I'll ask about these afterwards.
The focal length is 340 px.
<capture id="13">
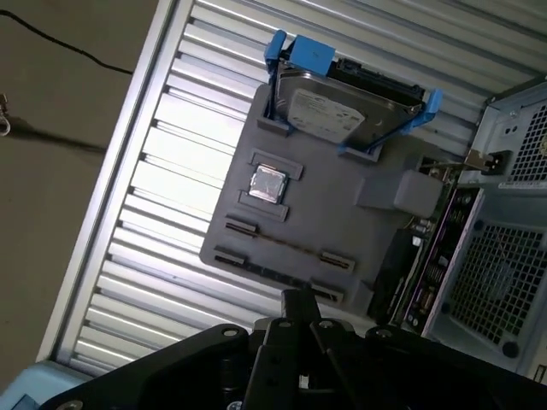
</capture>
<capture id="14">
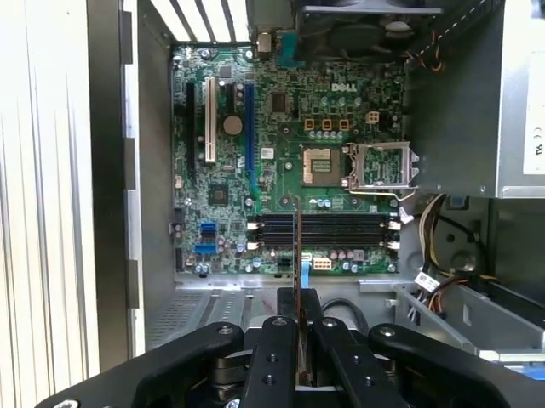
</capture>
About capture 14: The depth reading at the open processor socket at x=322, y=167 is 0.362 m.
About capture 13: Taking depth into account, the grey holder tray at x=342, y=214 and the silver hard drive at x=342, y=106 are 0.147 m apart.
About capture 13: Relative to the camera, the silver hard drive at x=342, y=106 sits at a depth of 0.248 m.
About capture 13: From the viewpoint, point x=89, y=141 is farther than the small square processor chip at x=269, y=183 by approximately 0.773 m.
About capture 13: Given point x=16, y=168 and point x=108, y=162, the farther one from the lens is point x=16, y=168.
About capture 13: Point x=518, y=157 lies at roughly 0.309 m from the camera.
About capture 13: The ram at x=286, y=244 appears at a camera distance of 0.368 m.
